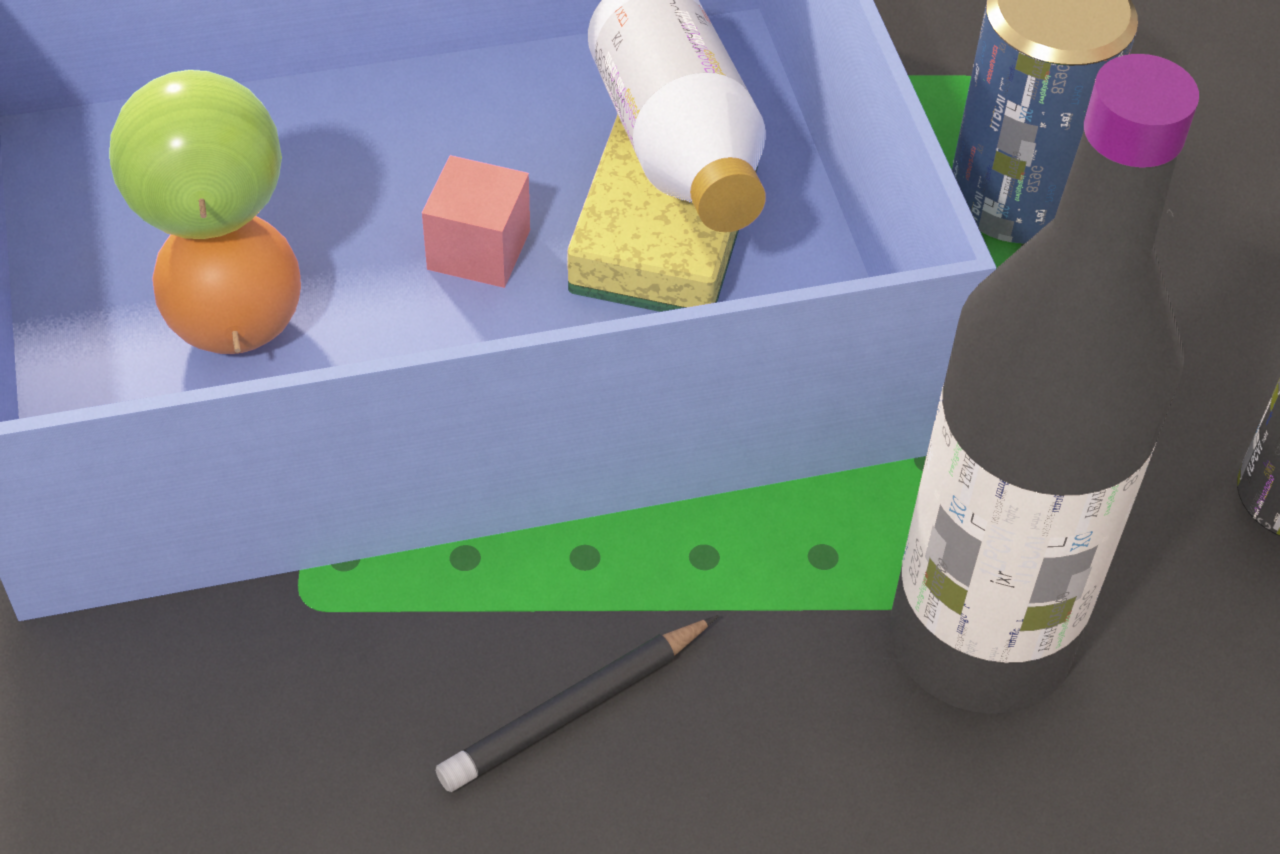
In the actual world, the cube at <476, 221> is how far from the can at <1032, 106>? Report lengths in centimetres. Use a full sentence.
Measured in 3D, the distance from the cube at <476, 221> to the can at <1032, 106> is 25.1 cm.
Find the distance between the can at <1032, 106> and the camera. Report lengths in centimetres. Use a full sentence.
In this image, the depth of the can at <1032, 106> is roughly 88.0 cm.
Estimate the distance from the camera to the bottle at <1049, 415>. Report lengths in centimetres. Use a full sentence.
From where the picture was taken, the bottle at <1049, 415> is about 65.1 cm away.
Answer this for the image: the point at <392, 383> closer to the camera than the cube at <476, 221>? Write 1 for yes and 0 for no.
1
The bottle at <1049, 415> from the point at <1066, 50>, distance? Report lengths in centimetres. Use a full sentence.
The estimated distance from the point at <1066, 50> to the bottle at <1049, 415> is 26.4 cm.
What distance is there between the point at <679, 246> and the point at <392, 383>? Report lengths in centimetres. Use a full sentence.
The distance of the point at <679, 246> from the point at <392, 383> is about 20.0 cm.
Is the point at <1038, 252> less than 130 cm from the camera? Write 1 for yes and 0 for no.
1
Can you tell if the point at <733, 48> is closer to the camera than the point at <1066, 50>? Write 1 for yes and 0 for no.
0
